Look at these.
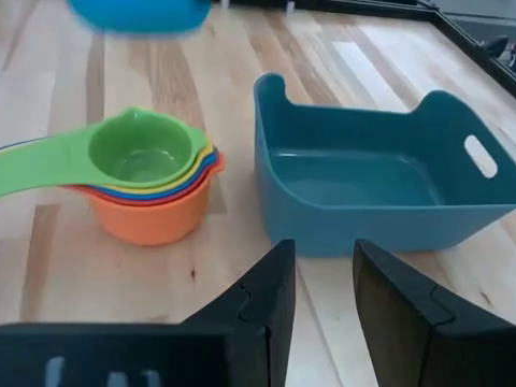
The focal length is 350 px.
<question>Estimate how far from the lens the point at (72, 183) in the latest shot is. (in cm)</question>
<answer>About 20.2 cm.</answer>
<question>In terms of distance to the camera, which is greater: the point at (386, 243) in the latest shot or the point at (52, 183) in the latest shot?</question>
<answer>The point at (386, 243) in the latest shot.</answer>
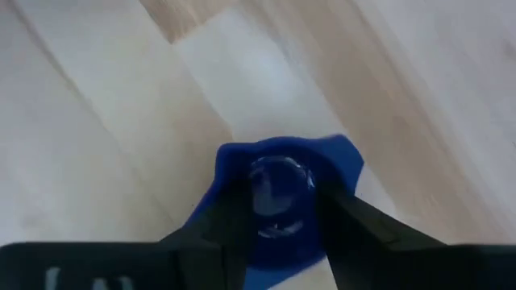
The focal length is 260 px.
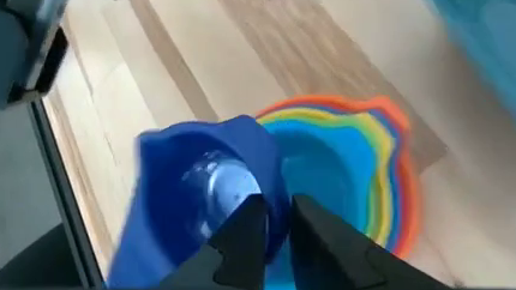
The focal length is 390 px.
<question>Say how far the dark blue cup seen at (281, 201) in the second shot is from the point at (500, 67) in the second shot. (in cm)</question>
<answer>About 11.8 cm.</answer>
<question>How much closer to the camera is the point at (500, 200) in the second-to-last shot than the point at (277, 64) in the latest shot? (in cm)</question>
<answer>9.9 cm.</answer>
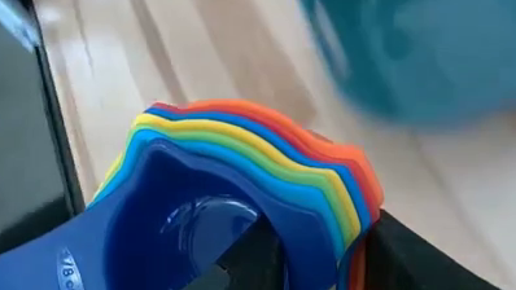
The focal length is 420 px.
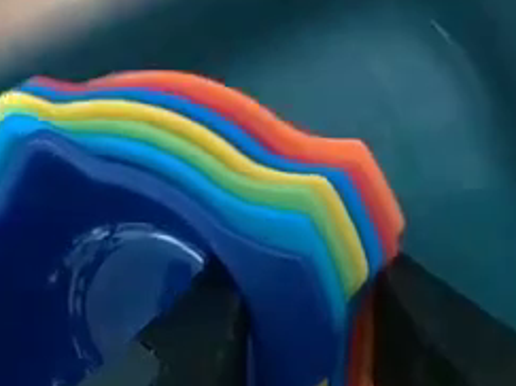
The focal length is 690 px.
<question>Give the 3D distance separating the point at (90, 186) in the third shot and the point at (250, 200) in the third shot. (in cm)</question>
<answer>About 22.4 cm.</answer>
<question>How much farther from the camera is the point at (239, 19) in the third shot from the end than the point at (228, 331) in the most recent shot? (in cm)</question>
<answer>15.9 cm.</answer>
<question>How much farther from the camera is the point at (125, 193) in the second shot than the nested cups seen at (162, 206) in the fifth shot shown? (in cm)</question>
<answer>2.3 cm.</answer>
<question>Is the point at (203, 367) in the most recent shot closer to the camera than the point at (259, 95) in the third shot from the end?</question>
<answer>Yep.</answer>
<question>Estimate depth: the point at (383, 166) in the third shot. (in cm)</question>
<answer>About 12.4 cm.</answer>
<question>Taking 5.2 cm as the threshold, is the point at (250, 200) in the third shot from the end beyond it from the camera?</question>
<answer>Yep.</answer>
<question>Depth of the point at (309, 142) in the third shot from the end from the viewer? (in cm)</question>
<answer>About 13.3 cm.</answer>
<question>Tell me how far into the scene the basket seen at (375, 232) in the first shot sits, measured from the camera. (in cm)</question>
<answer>About 23.1 cm.</answer>
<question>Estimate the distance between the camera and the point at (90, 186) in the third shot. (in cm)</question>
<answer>About 28.5 cm.</answer>
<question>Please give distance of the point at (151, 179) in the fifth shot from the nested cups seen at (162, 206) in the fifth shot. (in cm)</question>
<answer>About 0.4 cm.</answer>
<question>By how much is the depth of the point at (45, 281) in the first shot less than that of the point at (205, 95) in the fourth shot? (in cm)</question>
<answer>11.5 cm.</answer>
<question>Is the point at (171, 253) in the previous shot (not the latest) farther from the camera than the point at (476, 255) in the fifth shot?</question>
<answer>Nope.</answer>
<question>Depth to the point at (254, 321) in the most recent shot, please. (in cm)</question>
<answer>About 8.6 cm.</answer>
